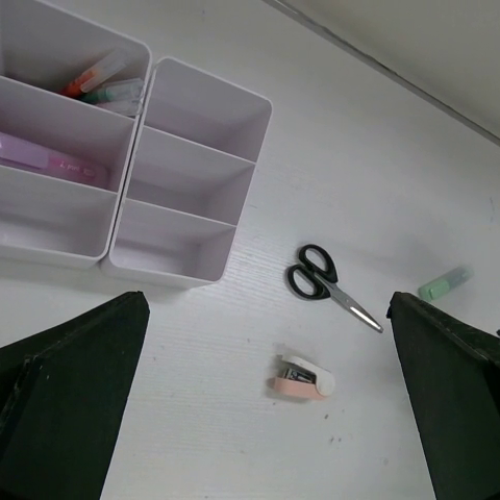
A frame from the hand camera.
Along the gripper's pointing direction, how far is the fingertip plane from the purple highlighter?
5.5 inches

Is the purple highlighter sitting left or right of the fingertips?
left

